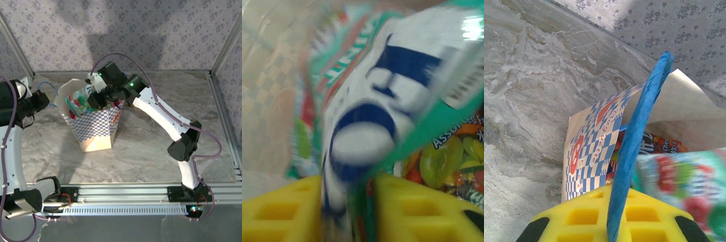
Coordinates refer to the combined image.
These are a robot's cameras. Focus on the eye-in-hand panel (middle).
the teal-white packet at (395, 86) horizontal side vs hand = right
